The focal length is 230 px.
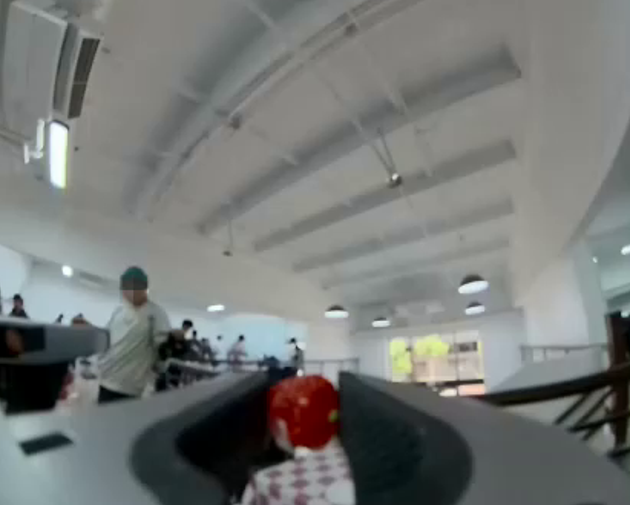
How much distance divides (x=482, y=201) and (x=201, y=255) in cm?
579.7

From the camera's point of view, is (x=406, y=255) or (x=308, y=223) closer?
(x=308, y=223)

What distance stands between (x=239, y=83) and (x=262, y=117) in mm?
694

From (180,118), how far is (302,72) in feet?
4.869

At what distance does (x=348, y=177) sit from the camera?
3.547 meters

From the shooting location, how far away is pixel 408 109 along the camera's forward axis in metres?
2.260

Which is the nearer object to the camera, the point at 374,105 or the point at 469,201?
the point at 374,105

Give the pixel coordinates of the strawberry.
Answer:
[305,413]

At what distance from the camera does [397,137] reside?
254.5 cm

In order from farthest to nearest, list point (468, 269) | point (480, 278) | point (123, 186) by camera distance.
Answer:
point (468, 269)
point (480, 278)
point (123, 186)

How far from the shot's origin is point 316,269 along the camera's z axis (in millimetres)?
6521

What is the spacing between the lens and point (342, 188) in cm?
380.6

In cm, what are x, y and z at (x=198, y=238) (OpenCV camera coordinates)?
(-252.1, -31.5, 462.0)

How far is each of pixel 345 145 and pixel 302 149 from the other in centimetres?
58.1

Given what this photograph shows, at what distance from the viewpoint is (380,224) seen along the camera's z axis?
15.729 feet

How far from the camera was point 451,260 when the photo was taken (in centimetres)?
533.0

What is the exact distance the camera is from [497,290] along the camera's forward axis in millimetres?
5357

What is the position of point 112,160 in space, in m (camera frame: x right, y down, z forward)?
(-2.827, -1.338, 2.453)
